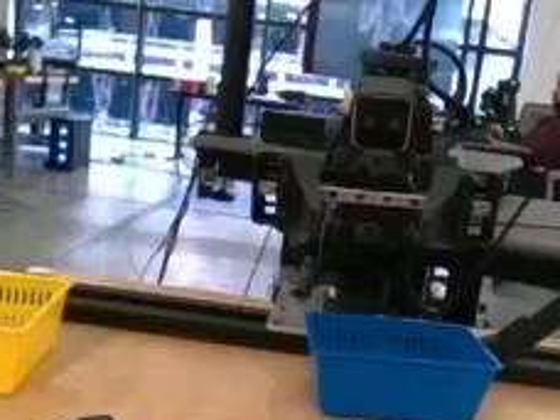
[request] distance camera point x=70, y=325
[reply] I'd say 30.1 in.
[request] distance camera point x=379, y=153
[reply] I'd say 23.1 in.
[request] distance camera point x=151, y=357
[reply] I'd say 27.4 in.
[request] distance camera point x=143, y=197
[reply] I'd say 170.3 in.
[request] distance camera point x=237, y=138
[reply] I'd say 49.0 in.
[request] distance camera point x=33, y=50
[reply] I'd say 186.9 in.
